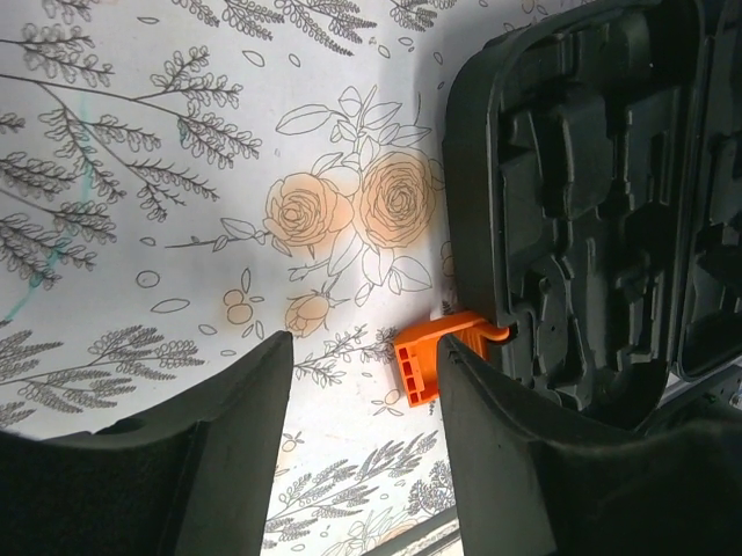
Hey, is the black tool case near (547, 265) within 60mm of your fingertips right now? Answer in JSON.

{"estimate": false}

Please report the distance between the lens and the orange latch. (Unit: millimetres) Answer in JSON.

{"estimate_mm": 194}

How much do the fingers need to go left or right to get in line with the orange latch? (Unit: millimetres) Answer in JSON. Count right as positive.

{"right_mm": 22}

